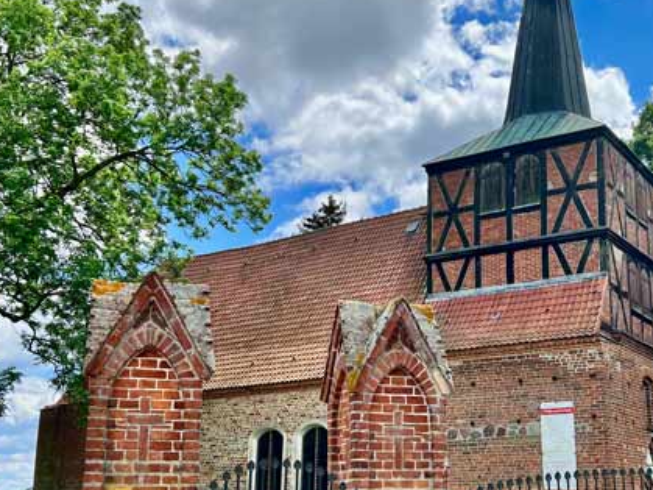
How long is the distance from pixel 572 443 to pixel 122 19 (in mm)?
12723

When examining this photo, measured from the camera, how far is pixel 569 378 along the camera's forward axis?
16533mm

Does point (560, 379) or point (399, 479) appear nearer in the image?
point (399, 479)

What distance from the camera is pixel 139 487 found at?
5.88m

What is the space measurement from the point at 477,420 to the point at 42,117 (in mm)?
10596

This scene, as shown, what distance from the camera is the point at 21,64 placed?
46.4 feet

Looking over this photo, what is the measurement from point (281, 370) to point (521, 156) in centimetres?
803

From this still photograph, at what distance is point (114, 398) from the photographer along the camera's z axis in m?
6.02

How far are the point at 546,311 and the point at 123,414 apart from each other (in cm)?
1314

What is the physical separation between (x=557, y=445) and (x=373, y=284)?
7098 mm

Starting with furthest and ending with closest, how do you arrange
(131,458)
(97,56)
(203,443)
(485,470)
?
(203,443), (485,470), (97,56), (131,458)

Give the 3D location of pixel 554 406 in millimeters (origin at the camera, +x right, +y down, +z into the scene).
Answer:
(4790, 3393, 16552)

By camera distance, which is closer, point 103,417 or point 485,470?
point 103,417

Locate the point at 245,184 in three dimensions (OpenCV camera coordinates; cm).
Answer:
(-156, -116, 1604)

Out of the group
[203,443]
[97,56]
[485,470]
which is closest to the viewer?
[97,56]

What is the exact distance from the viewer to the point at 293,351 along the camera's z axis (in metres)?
21.0

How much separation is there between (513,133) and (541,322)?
213 inches

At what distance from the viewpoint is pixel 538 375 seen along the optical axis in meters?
17.0

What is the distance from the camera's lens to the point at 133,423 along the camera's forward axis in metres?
6.01

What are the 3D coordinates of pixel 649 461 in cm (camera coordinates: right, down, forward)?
(726, 485, 1747)

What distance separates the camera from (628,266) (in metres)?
18.7

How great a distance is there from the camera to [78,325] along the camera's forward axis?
1413cm

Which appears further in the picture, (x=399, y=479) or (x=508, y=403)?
(x=508, y=403)
